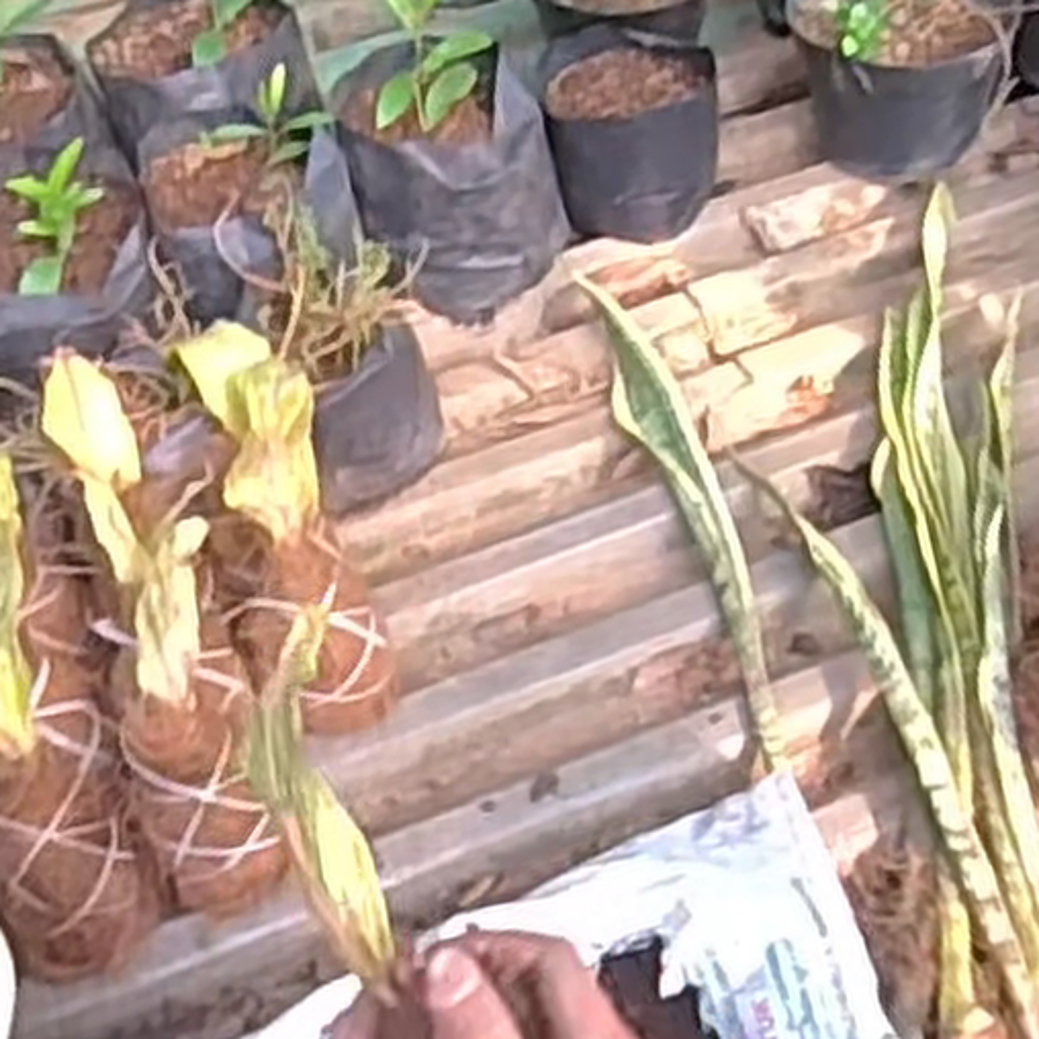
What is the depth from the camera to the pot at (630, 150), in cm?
120.6
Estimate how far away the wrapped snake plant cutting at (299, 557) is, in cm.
91.1
